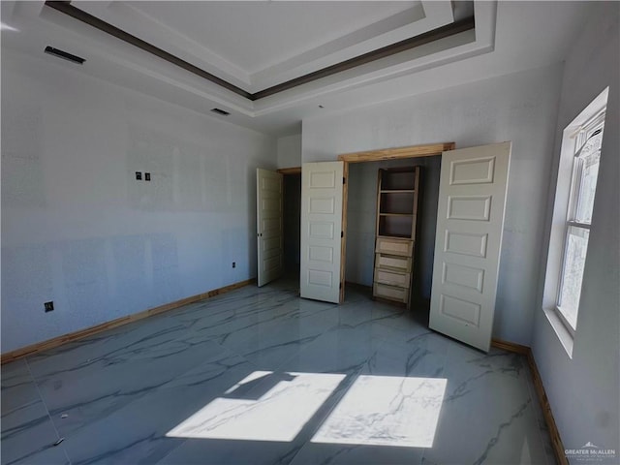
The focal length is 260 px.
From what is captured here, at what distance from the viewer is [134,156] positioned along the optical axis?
3072mm

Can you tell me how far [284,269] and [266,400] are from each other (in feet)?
12.3

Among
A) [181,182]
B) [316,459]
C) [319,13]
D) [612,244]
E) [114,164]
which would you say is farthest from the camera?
[181,182]

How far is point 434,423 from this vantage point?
174cm

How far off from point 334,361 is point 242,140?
3.68 m

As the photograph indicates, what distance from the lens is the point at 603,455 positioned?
108 cm

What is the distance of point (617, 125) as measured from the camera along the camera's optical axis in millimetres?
1217

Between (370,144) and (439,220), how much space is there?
1335mm

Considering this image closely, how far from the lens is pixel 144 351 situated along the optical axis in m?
2.54

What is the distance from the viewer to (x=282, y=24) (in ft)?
7.38

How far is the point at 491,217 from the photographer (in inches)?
97.3

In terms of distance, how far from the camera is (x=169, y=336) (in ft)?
9.25

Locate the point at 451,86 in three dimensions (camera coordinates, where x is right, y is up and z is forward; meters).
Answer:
(1.57, 1.61, 2.81)

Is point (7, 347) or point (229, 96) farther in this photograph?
point (229, 96)

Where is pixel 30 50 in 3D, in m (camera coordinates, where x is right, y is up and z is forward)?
(-2.45, 1.59, 2.24)

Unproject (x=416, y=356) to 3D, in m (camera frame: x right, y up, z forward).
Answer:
(1.05, -1.22, 2.53)

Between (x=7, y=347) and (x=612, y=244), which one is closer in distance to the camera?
(x=612, y=244)

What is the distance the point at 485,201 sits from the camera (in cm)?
251

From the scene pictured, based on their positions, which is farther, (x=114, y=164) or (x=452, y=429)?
(x=114, y=164)

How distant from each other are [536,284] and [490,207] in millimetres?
877

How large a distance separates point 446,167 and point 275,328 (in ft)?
8.75

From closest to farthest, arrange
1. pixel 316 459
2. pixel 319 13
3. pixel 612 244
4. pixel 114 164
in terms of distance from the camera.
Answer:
pixel 612 244 < pixel 316 459 < pixel 319 13 < pixel 114 164

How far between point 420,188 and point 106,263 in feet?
13.6
